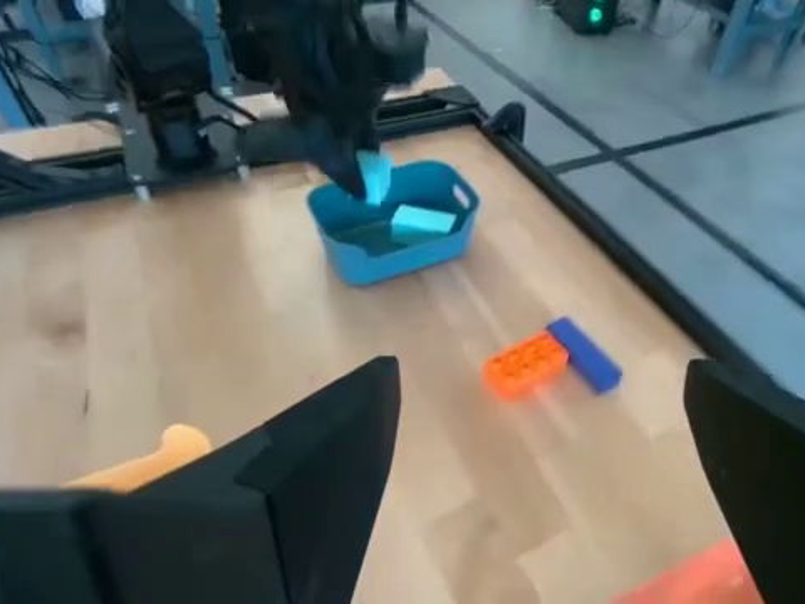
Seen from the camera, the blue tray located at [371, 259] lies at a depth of 0.491 m.
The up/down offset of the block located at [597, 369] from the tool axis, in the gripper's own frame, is 0.160 m down.
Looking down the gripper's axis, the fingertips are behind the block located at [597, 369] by 0.304 m.
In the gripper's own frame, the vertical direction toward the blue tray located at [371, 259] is down.
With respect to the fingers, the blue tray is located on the left.
